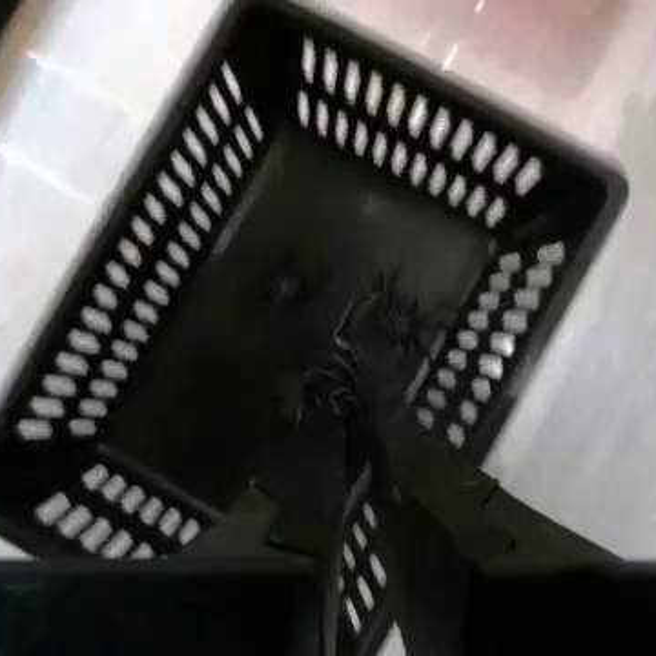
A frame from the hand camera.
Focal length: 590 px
- gripper axis vs the black basket located at (82, 390): inside 3.9 centimeters? Write 1 for yes and 0 for no.
- 0
- Quick sanity check: is the black spider located at (345, 356) closer than 6 centimeters to the end effector tips? Write 1 for yes and 0 for no.
- 0
- How far away along the pointing direction is the black basket located at (82, 390) from the gripper fingertips?
- 6.1 centimeters
